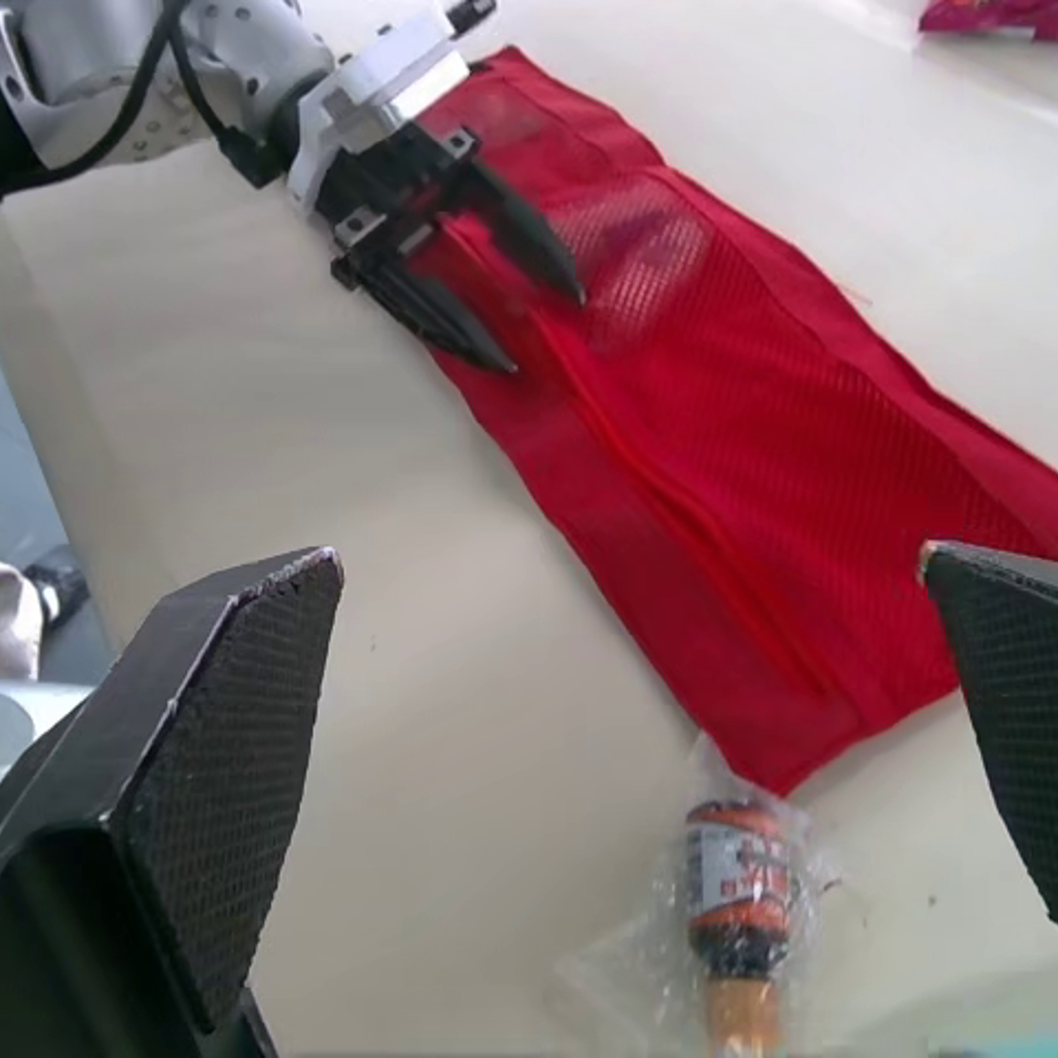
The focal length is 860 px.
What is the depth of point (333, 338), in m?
0.408
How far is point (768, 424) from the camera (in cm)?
34.9
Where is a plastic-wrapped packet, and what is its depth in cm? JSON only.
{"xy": [695, 975], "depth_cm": 24.0}
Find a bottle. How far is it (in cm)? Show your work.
Pixel: (739, 860)
Edges: (688, 930), (787, 928)
Span in pixels = √((787 - 688)² + (930 - 928)²) = 99 px
Real span ≈ 2.9 cm
Depth = focal length · real span / span in pixels = 860 · 2.9 / 99 = 25.2 cm
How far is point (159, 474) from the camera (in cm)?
37.1
